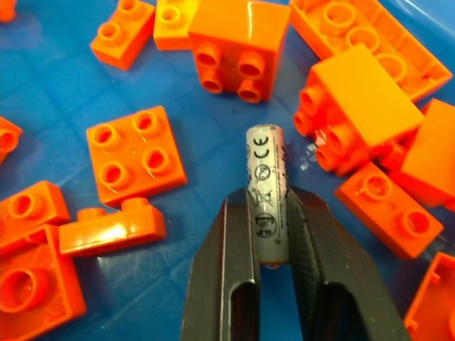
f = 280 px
Length of the battery (longest side) (centimetres)?
Answer: About 4.7 cm
Edge to edge, how wide is the battery (centimetres)?
Answer: About 1.1 cm
